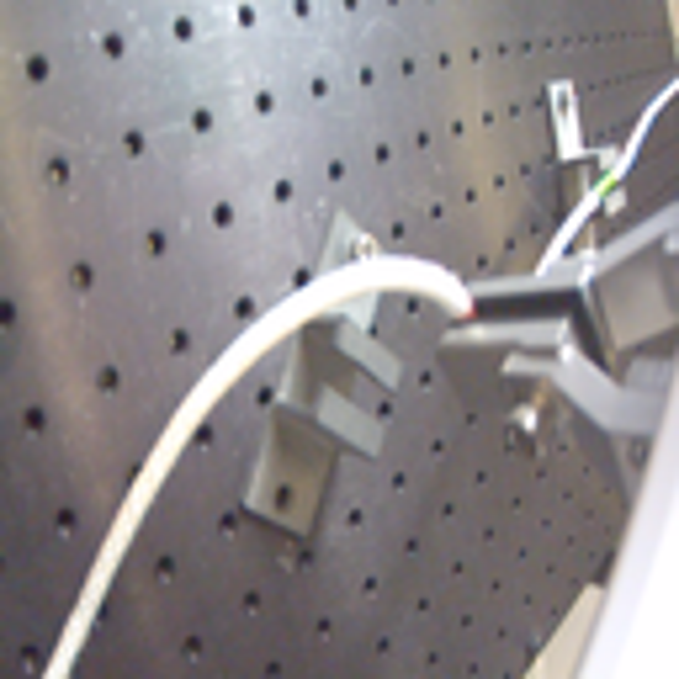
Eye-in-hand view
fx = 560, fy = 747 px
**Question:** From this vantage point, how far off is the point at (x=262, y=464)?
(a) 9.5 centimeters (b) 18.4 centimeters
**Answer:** (b) 18.4 centimeters

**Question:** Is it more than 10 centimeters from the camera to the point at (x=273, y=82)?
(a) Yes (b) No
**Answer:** (a) Yes

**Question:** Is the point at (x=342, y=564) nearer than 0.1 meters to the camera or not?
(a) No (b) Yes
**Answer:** (a) No

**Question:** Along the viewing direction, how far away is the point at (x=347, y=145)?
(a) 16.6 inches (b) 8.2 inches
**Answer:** (b) 8.2 inches

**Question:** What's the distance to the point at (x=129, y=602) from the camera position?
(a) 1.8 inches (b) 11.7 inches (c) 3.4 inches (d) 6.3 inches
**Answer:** (d) 6.3 inches

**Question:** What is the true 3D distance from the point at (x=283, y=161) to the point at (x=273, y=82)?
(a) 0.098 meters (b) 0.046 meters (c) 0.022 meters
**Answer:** (c) 0.022 meters

